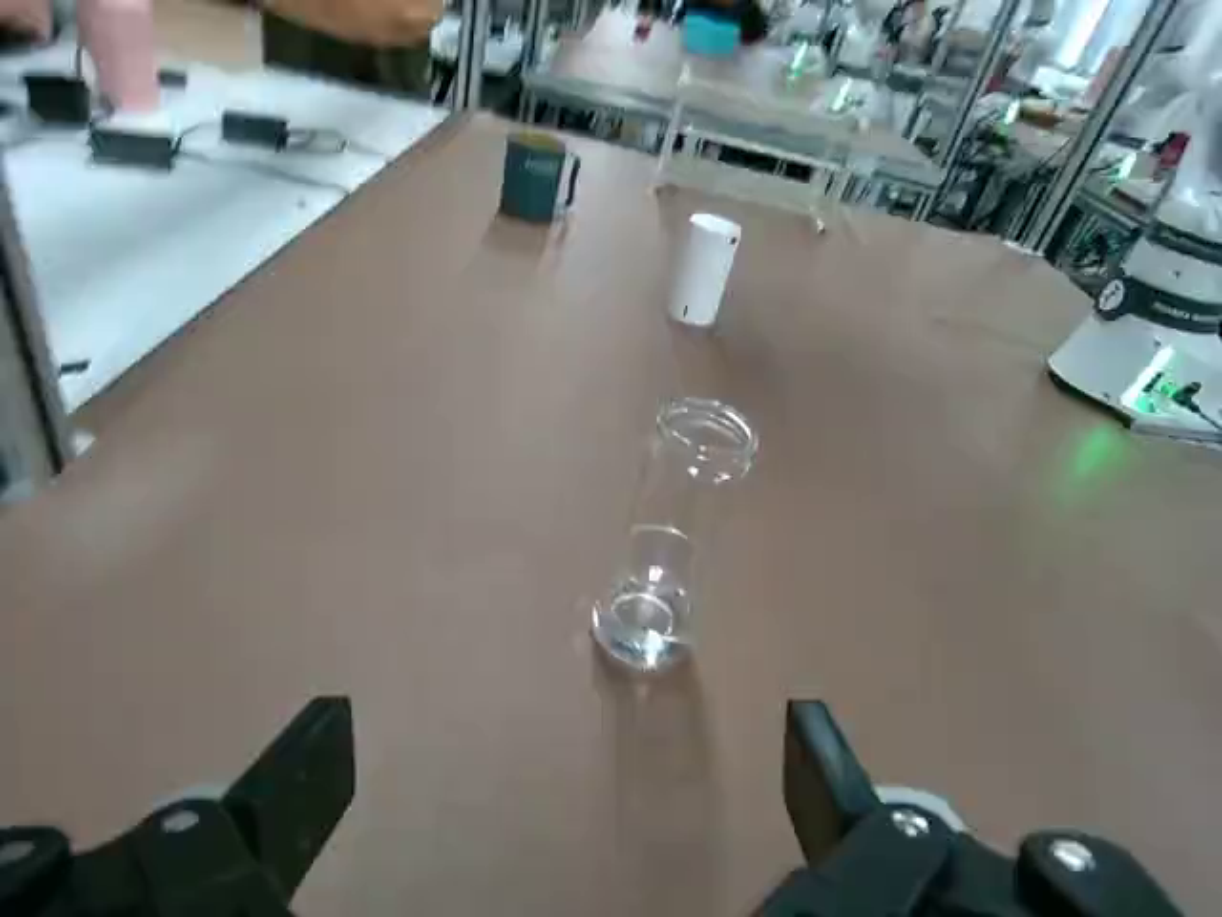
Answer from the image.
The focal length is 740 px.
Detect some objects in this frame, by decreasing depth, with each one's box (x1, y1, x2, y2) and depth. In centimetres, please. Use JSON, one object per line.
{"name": "black power adapter", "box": [157, 67, 189, 90], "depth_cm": 120.3}
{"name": "black power adapter", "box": [221, 111, 290, 151], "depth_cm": 104.6}
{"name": "pink bottle", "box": [78, 0, 158, 111], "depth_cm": 98.2}
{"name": "dark green mug", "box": [500, 132, 580, 224], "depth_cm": 97.9}
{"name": "black power adapter", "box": [23, 73, 92, 126], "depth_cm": 93.2}
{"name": "black power adapter", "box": [90, 128, 178, 170], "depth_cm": 88.2}
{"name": "white cup", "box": [668, 214, 741, 327], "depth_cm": 80.3}
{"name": "clear glass cup", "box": [592, 397, 758, 671], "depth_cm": 45.9}

